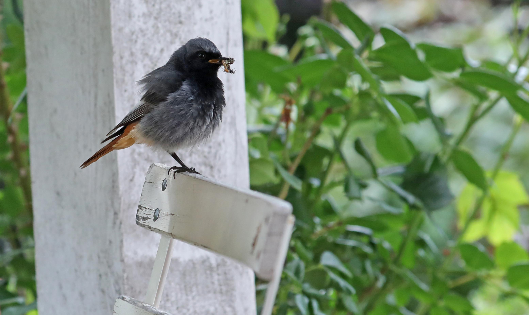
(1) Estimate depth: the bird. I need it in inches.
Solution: 22.0
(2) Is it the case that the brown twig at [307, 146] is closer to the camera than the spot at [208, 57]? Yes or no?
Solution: No
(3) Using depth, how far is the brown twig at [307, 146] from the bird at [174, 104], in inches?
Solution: 8.8
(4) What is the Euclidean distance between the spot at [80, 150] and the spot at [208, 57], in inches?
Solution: 6.5
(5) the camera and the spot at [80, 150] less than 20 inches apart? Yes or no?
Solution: No
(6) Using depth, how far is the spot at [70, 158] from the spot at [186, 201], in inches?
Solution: 6.9
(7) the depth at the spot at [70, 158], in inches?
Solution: 26.4
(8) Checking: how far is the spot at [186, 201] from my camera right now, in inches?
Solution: 21.3
